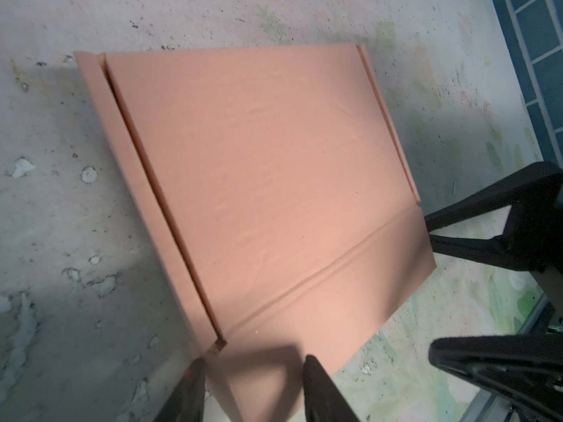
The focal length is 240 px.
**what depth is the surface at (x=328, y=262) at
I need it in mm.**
Approximately 110 mm

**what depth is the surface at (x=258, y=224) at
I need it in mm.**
Approximately 93 mm

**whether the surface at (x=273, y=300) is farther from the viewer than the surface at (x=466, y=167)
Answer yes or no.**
No

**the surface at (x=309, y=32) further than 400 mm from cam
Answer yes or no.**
No

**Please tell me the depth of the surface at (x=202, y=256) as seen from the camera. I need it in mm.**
Approximately 78 mm

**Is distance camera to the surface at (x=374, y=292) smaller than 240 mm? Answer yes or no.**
Yes

